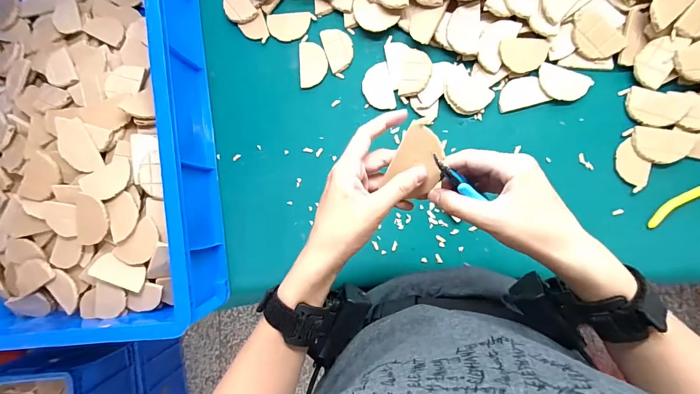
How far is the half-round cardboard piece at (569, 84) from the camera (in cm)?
46.0
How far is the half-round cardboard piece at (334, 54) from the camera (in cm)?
51.3
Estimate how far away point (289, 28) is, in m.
0.52
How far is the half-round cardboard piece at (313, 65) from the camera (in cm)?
51.5
